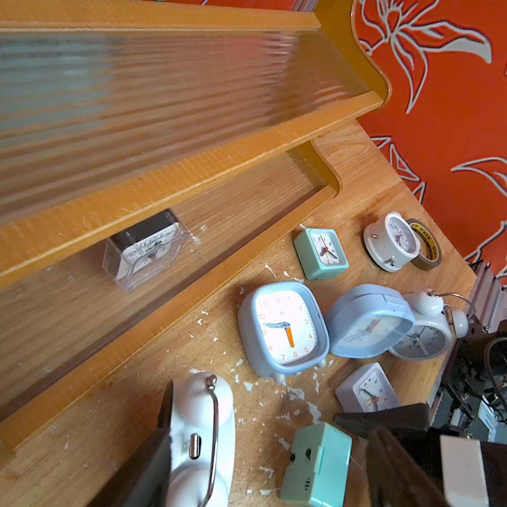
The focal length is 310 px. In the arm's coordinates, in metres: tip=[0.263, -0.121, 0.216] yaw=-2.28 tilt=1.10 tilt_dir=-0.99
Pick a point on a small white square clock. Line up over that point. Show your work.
Small white square clock: at (366, 394)
Spot straight below the gripper: (142, 462)
Offset right in the image: about 0.230 m
Offset up in the image: about 0.064 m
Image right, in the arm's axes = (cos(yaw), sin(yaw)) = (cos(-2.28), sin(-2.28)) = (-0.651, -0.759)
Image up, in the arm's axes = (-sin(yaw), cos(yaw)) = (0.759, -0.651)
Move = offset right * image right + offset up * image up = 0.230 * (-0.651, -0.759) + 0.064 * (0.759, -0.651) = (-0.101, -0.216) m
New position = tip + move = (0.263, -0.121) + (-0.101, -0.216) = (0.162, -0.337) m
Length of the move = sqrt((-0.101)^2 + (-0.216)^2) = 0.238 m
Lined up before moving (within 0.02 m)? 0.238 >= 0.02, so no
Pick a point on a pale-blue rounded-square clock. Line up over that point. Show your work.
Pale-blue rounded-square clock: at (282, 329)
Spot straight below the gripper: (142, 462)
Offset right in the image: about 0.119 m
Offset up in the image: about 0.116 m
Image right, in the arm's axes = (cos(yaw), sin(yaw)) = (cos(-2.28), sin(-2.28)) = (-0.651, -0.759)
Image up, in the arm's axes = (-sin(yaw), cos(yaw)) = (0.759, -0.651)
Move = offset right * image right + offset up * image up = 0.119 * (-0.651, -0.759) + 0.116 * (0.759, -0.651) = (0.011, -0.166) m
New position = tip + move = (0.263, -0.121) + (0.011, -0.166) = (0.274, -0.287) m
Length of the move = sqrt(0.011^2 + (-0.166)^2) = 0.166 m
Lined up before moving (within 0.02 m)? 0.166 >= 0.02, so no
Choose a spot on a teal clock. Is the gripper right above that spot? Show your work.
Teal clock: at (317, 244)
Spot straight below the gripper: (142, 462)
Offset right in the image: about 0.176 m
Offset up in the image: about 0.240 m
Image right, in the arm's axes = (cos(yaw), sin(yaw)) = (cos(-2.28), sin(-2.28)) = (-0.651, -0.759)
Image up, in the arm's axes = (-sin(yaw), cos(yaw)) = (0.759, -0.651)
Move = offset right * image right + offset up * image up = 0.176 * (-0.651, -0.759) + 0.240 * (0.759, -0.651) = (0.068, -0.290) m
New position = tip + move = (0.263, -0.121) + (0.068, -0.290) = (0.331, -0.411) m
Length of the move = sqrt(0.068^2 + (-0.290)^2) = 0.298 m
Lined up (within 0.02 m)? 0.298 >= 0.02, so no
